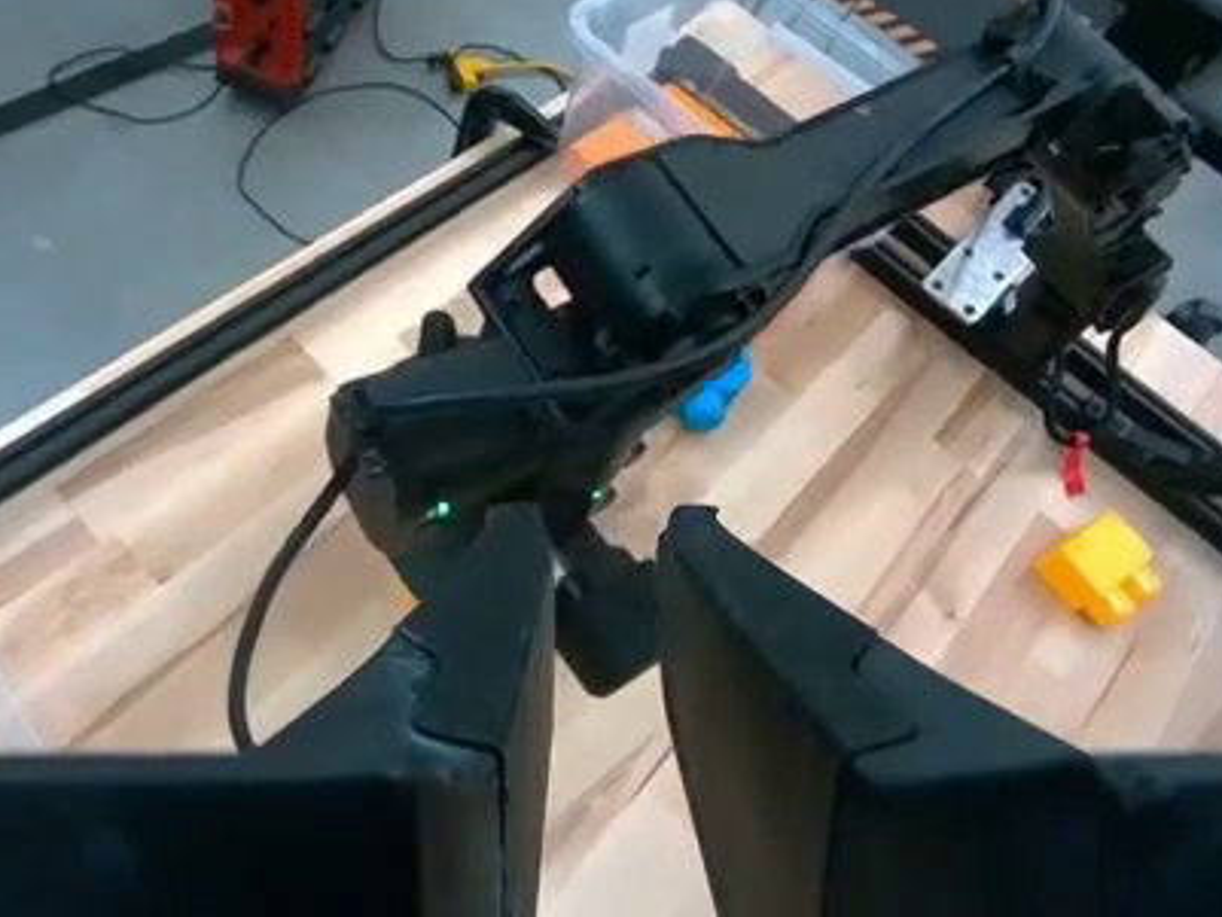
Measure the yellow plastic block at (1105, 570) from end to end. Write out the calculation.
Actual size ≈ 6.8 cm
Opposite edges: (1067, 601), (1144, 541)
Size in the image = √((1144 - 1067)² + (601 - 541)²) = 98 px
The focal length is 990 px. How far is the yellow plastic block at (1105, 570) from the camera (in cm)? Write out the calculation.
Depth = focal length · actual size / size in the image = 990 · 6.8 / 98 = 68.7 cm
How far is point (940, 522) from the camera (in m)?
0.676
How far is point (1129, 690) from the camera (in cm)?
63.4
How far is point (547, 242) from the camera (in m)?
0.347
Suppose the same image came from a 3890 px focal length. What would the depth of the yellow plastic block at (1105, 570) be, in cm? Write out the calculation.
Depth = focal length · actual size / size in the image = 3890 · 6.8 / 98 = 269.9 cm
